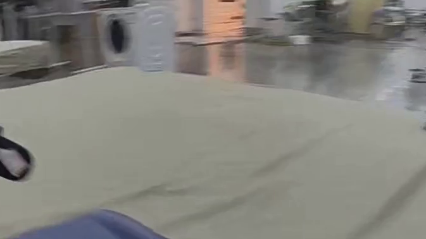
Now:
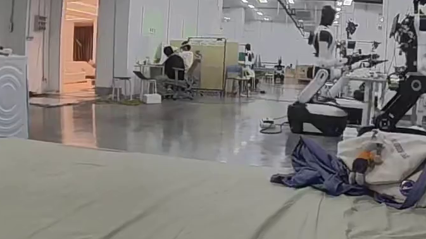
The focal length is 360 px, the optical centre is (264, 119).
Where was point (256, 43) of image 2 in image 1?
out of view
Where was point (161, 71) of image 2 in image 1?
[308, 13]
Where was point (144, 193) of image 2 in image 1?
[299, 131]
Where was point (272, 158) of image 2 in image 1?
[419, 108]
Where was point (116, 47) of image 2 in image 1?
out of view
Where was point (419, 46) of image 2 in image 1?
out of view
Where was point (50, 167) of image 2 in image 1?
[204, 101]
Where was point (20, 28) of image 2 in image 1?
out of view
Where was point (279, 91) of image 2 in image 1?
out of view
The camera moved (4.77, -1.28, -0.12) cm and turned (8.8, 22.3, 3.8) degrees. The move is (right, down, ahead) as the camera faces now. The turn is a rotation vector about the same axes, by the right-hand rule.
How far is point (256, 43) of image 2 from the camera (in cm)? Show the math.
Match in image 1: out of view, so can't triangulate
Depth ≈ 758.7 cm
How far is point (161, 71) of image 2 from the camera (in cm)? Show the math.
Match in image 1: (308, 13)
Lens distortion: small
Without the rotation = (308, 13) rotated by (-8.8, -22.3, -3.8) degrees = (161, 71)
Disparity in x = 161 − 161 = 0 px, too small to triangulate
Depth ≈ 714.3 cm
